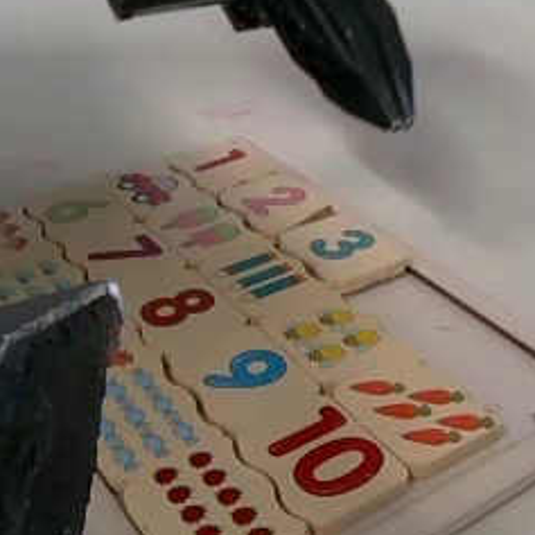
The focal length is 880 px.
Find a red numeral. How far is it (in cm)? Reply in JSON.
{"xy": [168, 310], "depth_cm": 24.9}
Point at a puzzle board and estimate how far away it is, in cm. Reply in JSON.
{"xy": [323, 405], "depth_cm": 21.4}
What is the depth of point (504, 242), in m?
0.29
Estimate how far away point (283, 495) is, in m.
0.19
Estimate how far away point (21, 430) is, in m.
0.07
